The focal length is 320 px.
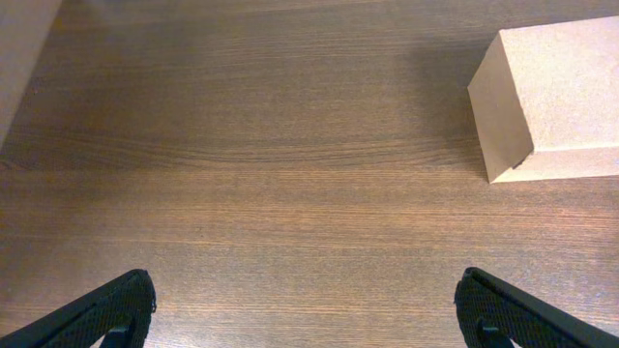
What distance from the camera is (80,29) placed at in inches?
22.28

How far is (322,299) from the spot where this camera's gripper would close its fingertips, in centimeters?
26.9

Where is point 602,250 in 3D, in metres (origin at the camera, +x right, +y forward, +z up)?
(0.300, 0.320, -0.078)

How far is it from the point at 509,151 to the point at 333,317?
24.9 centimetres

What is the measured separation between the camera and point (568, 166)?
30.6cm

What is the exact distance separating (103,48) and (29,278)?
37.9cm

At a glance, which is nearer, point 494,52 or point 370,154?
point 494,52

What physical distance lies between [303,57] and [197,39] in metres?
0.187

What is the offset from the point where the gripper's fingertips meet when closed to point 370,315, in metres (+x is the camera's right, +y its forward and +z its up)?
(0.065, 0.236, -0.115)

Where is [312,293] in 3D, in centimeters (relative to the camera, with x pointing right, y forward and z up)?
(0.2, 34.7, -13.1)

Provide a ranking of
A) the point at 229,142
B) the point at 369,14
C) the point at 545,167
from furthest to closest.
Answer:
the point at 369,14 > the point at 229,142 > the point at 545,167

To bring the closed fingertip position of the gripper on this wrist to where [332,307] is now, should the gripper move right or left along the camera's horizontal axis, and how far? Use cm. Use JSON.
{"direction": "right", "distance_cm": 2.4}

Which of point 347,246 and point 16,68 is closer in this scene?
point 347,246

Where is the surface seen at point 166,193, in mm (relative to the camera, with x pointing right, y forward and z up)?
(-192, 418, -25)

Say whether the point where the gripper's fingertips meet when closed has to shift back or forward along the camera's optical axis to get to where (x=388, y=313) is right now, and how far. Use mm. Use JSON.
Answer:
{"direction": "forward", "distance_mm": 234}

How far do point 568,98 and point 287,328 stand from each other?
350 millimetres

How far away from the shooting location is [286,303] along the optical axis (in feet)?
1.141

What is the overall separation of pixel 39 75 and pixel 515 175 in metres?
0.739

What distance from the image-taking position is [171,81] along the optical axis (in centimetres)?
48.8

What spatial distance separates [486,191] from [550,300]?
0.123 metres

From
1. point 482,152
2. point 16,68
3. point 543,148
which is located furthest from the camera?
point 16,68

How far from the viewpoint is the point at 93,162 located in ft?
1.491

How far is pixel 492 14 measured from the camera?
44.3 cm

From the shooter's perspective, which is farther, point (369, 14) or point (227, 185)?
point (369, 14)

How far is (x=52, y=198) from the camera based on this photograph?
44.3cm

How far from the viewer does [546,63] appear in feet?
0.956

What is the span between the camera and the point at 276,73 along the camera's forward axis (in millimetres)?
463
